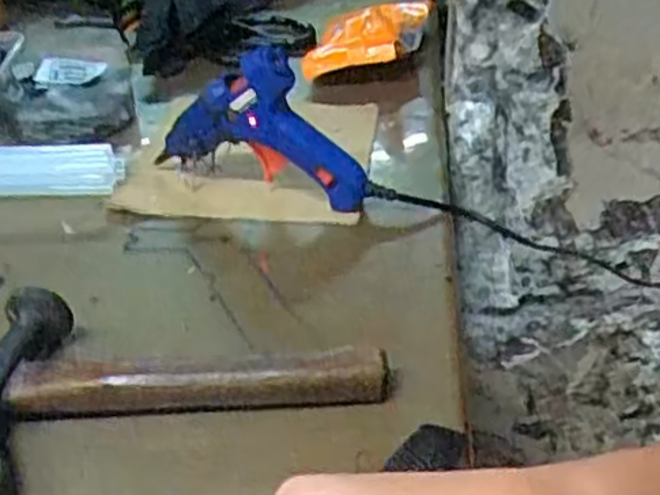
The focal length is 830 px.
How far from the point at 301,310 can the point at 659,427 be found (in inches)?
14.59

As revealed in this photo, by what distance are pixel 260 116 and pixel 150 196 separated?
96 mm

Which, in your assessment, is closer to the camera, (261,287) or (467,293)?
(261,287)

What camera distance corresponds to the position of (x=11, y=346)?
0.385m

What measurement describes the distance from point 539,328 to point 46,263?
1.141 ft

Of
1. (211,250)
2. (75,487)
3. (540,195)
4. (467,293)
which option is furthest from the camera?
(467,293)

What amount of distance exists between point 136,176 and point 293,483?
0.378 m

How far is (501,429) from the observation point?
67.5 cm

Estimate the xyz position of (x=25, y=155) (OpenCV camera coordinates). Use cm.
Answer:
(-20.0, -6.0, 53.9)

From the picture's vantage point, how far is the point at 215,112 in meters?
0.499

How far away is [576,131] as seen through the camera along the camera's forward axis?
1.687 feet

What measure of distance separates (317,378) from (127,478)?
91mm

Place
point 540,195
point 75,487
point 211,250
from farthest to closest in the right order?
point 540,195, point 211,250, point 75,487

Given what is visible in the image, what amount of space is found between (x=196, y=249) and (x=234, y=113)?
86mm

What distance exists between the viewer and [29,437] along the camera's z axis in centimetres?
36.8

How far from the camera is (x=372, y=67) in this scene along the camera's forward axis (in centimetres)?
66.1

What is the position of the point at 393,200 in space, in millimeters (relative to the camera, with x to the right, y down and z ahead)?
(38, -28, 499)

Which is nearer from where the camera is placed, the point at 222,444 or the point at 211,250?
the point at 222,444

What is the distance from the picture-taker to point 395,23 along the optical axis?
0.657 metres

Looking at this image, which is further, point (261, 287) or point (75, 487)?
point (261, 287)

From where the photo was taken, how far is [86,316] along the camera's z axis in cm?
43.9

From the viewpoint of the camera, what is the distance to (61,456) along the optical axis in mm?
357

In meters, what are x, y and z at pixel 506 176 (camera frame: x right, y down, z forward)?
(0.125, -0.051, 0.588)
